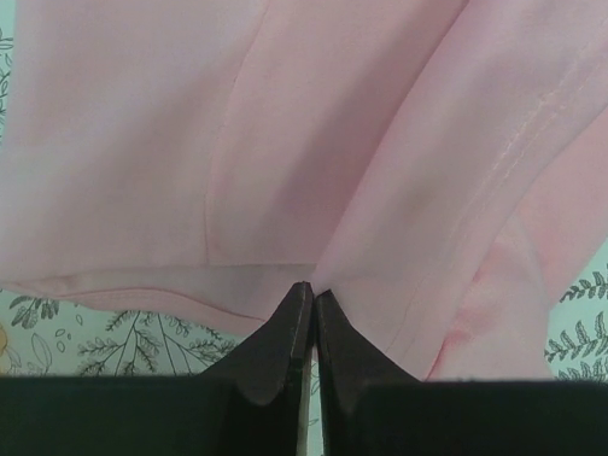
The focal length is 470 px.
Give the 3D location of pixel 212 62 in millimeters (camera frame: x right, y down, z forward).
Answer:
(-32, -58, 169)

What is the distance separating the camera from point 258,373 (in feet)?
0.26

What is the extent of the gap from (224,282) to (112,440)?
0.590 ft

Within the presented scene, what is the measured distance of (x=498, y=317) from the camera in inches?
6.99

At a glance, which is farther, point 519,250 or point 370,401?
point 519,250

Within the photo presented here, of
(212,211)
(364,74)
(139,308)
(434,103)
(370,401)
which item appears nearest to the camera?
(370,401)

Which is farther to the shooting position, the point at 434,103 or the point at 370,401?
the point at 434,103

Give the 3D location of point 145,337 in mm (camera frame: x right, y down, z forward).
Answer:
(-76, 52, 227)

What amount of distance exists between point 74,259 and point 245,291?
7.2 cm

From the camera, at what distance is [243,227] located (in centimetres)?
19.5

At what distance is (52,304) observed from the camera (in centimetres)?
22.2

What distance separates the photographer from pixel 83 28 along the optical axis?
0.541 feet

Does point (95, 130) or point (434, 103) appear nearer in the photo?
point (434, 103)

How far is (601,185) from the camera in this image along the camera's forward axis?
17.4cm

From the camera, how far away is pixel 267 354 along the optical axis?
3.49 inches

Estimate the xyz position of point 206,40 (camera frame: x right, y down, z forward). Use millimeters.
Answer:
(-34, -65, 165)

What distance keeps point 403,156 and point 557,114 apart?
51 mm

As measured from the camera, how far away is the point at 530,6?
5.35 inches

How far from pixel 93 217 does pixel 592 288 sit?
0.21 m

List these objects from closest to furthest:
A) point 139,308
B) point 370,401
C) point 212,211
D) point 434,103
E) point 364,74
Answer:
point 370,401
point 434,103
point 364,74
point 212,211
point 139,308

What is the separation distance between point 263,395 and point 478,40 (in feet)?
0.40

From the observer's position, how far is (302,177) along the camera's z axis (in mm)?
185

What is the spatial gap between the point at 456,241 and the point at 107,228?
0.14 metres
